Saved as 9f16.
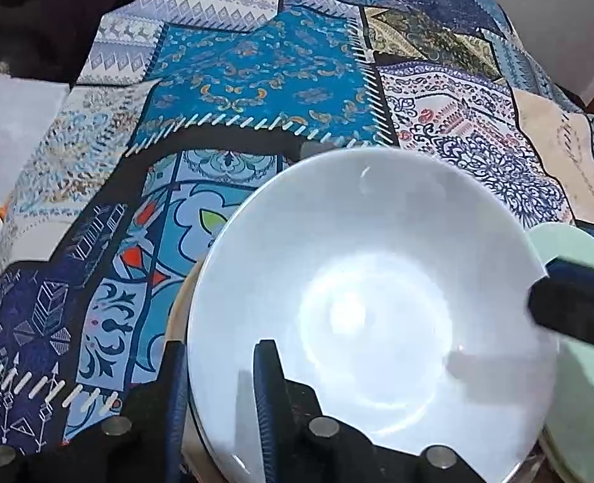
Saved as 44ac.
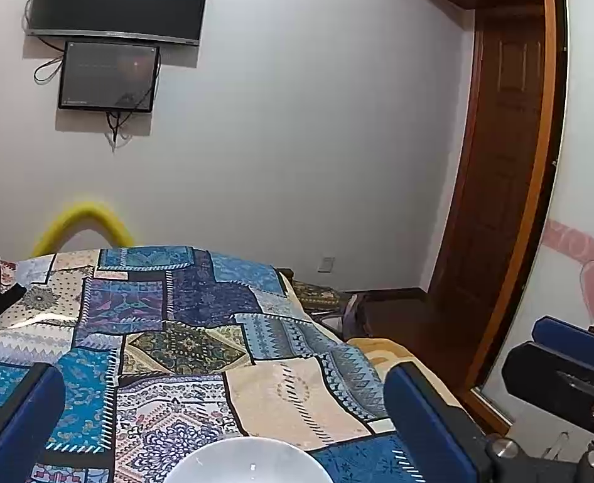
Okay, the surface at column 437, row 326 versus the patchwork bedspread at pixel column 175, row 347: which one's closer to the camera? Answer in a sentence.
The patchwork bedspread at pixel column 175, row 347 is nearer.
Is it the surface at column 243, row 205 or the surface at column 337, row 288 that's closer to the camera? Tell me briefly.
Going with the surface at column 243, row 205.
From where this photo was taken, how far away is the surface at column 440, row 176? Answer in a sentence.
The camera is 242.9 centimetres from the surface at column 440, row 176.
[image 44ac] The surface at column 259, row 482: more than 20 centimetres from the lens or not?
yes
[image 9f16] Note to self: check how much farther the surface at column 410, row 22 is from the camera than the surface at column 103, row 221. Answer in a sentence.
It's 21.4 centimetres deeper.
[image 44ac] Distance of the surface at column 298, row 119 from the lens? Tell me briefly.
Approximately 183.2 centimetres.
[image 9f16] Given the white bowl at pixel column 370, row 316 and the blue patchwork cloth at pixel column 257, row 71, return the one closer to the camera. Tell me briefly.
The white bowl.
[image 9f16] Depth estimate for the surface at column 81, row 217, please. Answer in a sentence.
The depth is 22.1 centimetres.
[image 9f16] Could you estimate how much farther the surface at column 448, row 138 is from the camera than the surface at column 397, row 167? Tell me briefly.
Around 15.7 centimetres deeper.
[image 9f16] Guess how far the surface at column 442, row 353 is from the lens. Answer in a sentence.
That's 15.7 centimetres.
